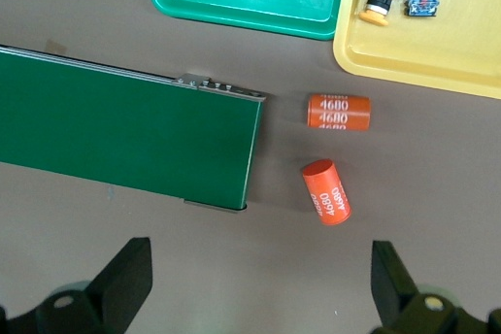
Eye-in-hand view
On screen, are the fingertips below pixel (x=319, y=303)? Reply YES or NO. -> NO.
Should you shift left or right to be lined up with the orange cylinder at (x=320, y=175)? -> Right.
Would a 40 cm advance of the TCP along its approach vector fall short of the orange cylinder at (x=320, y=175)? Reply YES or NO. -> NO.
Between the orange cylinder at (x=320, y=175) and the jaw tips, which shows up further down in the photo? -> The jaw tips.
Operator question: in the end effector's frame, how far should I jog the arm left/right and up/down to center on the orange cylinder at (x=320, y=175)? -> Right by 5.5 cm, down by 6.2 cm.
